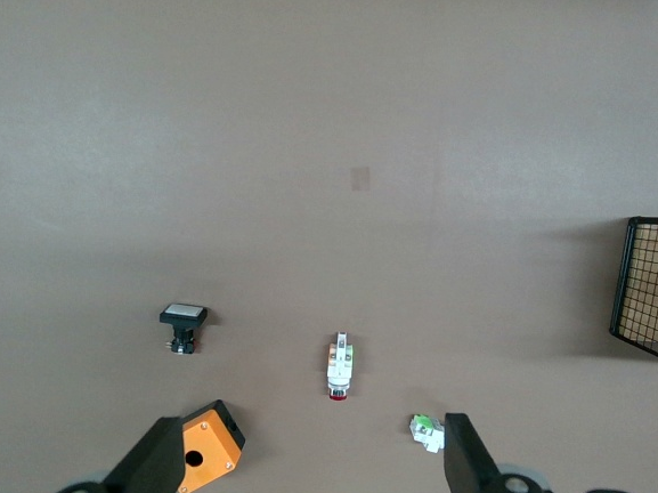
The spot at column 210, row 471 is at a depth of 0.532m.
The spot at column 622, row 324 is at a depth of 0.552m.
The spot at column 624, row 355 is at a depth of 0.568m.
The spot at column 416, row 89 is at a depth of 0.545m.
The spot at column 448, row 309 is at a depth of 0.570m.
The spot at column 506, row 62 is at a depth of 0.538m.
